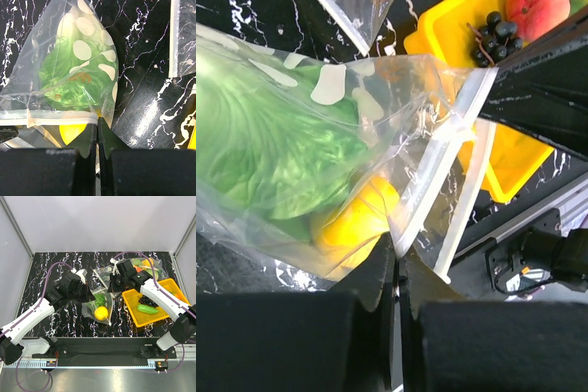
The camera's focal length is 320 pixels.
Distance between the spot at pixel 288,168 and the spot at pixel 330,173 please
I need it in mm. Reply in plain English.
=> My estimate is 26 millimeters.
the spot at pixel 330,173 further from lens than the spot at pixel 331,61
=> No
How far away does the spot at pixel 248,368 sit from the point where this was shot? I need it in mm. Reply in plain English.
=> It's about 29 millimeters away.
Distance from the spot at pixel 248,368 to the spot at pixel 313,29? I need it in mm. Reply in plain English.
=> Roughly 347 millimeters in a straight line.
